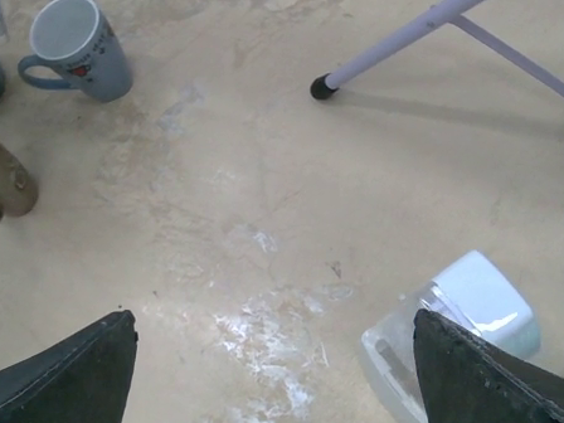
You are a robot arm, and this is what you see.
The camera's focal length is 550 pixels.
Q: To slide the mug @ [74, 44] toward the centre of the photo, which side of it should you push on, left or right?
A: left
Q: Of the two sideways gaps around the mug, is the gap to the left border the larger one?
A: no
